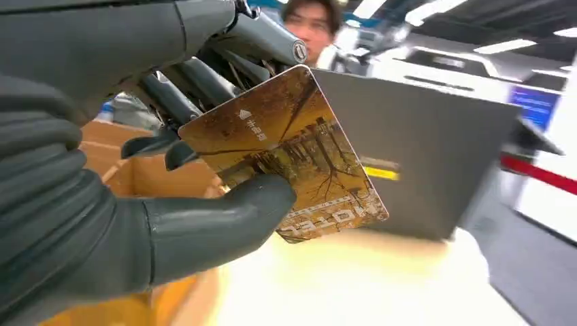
The distance from the camera to the spot at pixel column 90, row 140 comes out to 31.8 cm.
With the spot at pixel column 197, row 170 set to zero depth, the spot at pixel column 354, row 136 sits at 8.3 cm.
